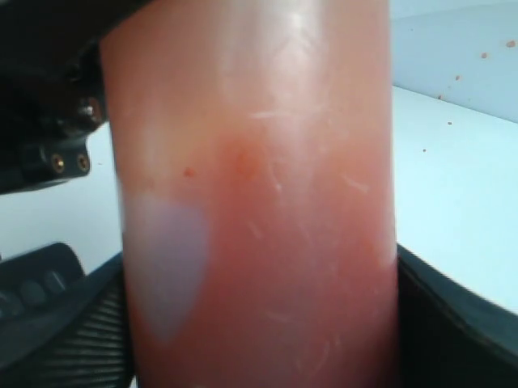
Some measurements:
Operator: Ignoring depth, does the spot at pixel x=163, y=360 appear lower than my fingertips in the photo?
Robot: Yes.
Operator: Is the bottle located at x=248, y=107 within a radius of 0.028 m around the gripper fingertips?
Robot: No.
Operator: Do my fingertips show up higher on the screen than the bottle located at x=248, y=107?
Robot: No.
